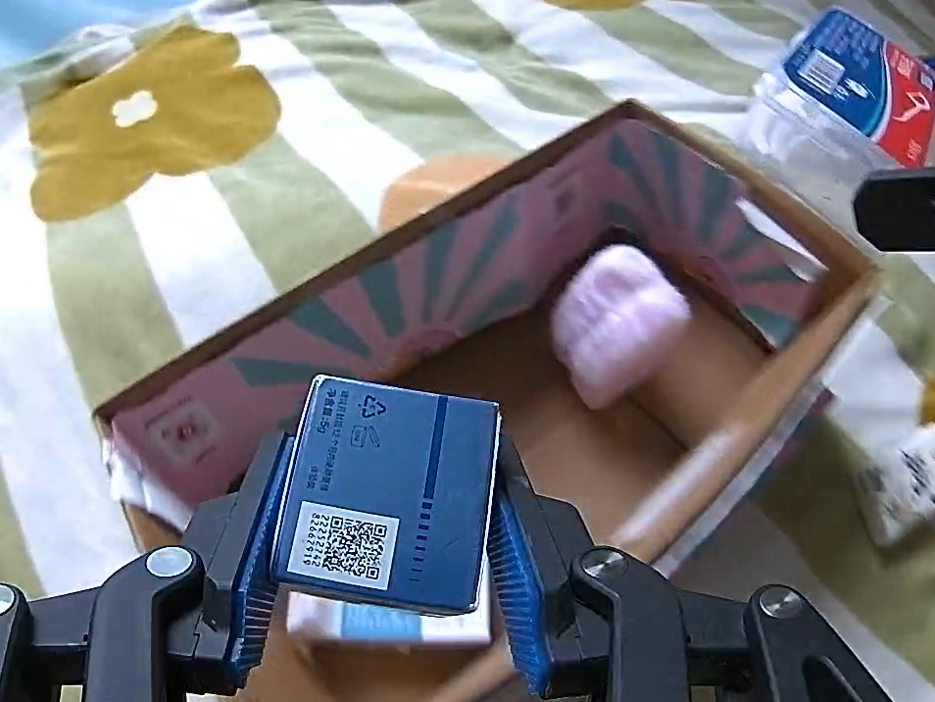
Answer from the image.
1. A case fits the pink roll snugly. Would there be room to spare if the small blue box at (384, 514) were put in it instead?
yes
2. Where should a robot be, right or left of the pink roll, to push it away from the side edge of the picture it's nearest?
right
